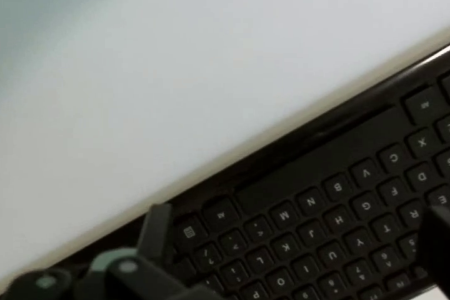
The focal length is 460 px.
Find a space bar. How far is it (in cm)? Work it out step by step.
Position in the image: (354, 145)
Endpoints: (242, 207), (407, 117)
Size in the image = sqrt((407 - 242)**2 + (207 - 117)**2) = 188 px
Physical size ~ 11.3 cm
Depth = focal length * physical size / size in the image = 460 * 11.3 / 188 = 27.6 cm
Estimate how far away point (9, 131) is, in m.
0.29
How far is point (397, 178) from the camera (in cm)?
28.1
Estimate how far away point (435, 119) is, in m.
0.28
